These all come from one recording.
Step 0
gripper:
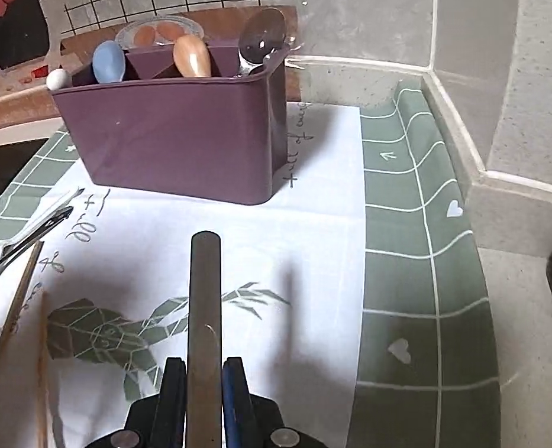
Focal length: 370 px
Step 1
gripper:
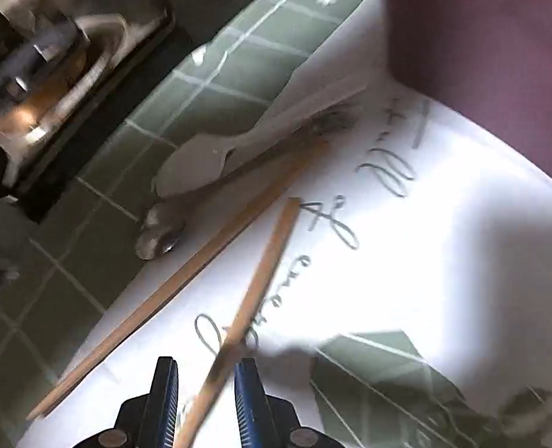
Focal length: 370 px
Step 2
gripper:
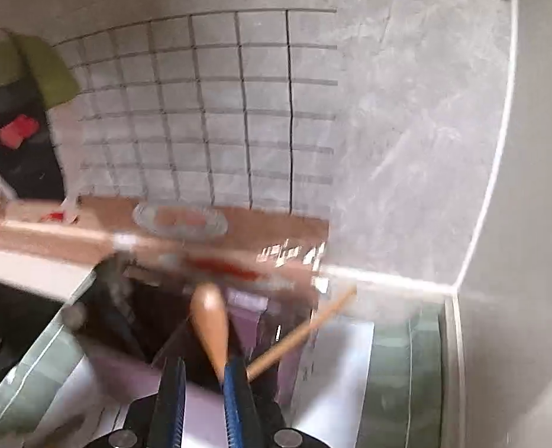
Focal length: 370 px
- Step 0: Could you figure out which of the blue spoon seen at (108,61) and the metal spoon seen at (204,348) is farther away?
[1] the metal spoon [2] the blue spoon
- 2
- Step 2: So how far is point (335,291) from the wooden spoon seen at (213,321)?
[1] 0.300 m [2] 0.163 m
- 2
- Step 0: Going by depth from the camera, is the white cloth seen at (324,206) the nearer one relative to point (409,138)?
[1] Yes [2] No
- 1
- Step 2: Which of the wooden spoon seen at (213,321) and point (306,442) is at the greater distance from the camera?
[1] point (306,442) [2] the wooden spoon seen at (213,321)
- 2
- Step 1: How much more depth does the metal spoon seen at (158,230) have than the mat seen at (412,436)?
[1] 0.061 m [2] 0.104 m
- 1
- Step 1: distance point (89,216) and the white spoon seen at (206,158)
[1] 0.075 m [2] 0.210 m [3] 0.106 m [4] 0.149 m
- 1
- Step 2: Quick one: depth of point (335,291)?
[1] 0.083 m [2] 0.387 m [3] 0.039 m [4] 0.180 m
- 2
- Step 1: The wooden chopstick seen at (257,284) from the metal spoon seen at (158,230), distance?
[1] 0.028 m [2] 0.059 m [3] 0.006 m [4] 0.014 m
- 2
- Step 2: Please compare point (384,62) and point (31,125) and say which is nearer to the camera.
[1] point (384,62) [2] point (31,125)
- 1
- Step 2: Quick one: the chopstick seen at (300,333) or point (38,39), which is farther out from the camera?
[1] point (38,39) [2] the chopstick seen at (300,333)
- 1
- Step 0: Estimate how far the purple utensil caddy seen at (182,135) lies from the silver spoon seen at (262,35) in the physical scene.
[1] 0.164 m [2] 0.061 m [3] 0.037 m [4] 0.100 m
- 4
